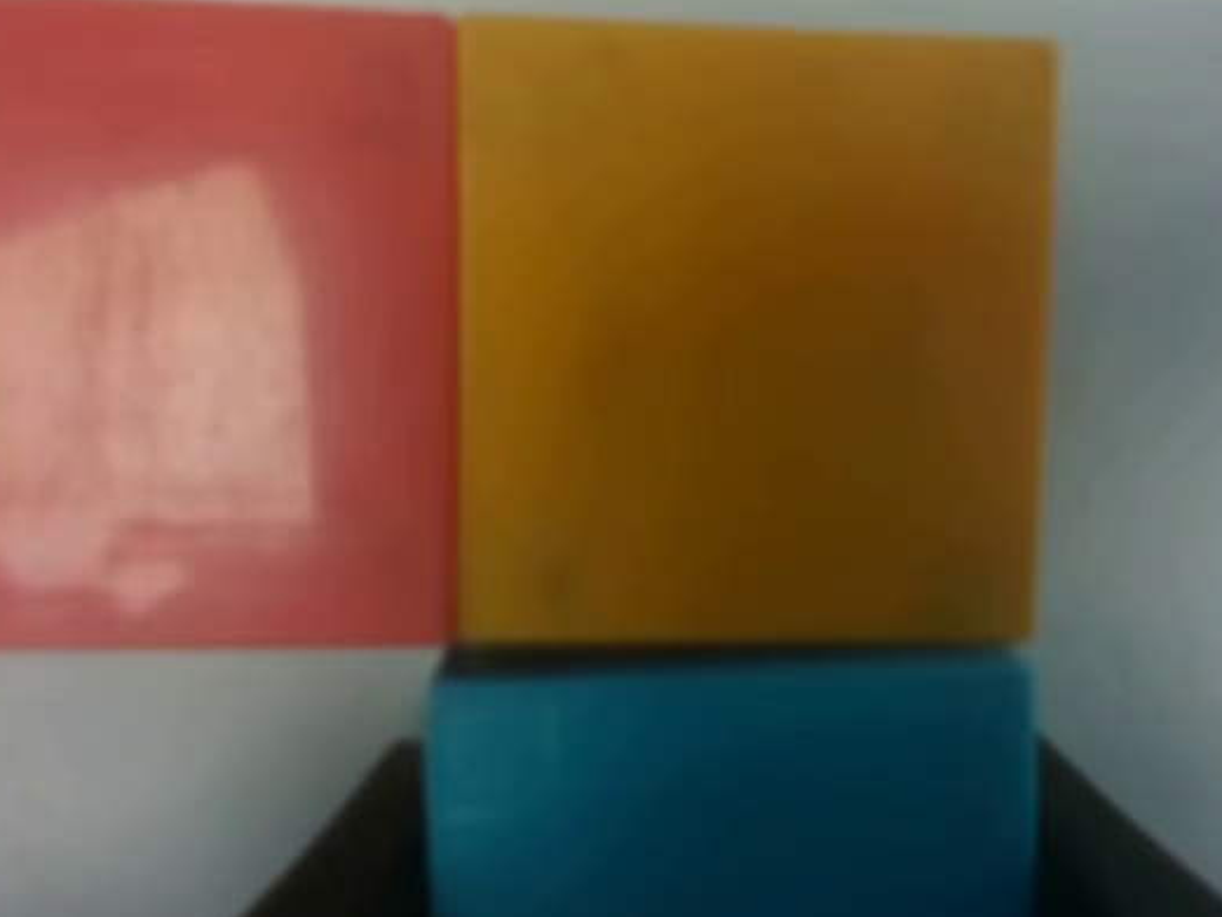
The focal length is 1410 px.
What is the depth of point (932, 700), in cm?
10.1
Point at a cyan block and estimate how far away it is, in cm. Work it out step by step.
Pixel: (728, 822)
Endpoints: (428, 826), (1035, 826)
Size in pixels = 1035 − 428 = 607 px
Real size ≈ 4.4 cm
Distance = focal length × real size ÷ size in pixels = 1410 × 4.4 ÷ 607 = 10.2 cm
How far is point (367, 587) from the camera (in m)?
0.098
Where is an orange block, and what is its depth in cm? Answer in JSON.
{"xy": [751, 329], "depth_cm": 9.7}
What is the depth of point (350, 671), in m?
0.133
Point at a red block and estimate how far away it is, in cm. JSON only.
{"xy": [165, 313], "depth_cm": 9.6}
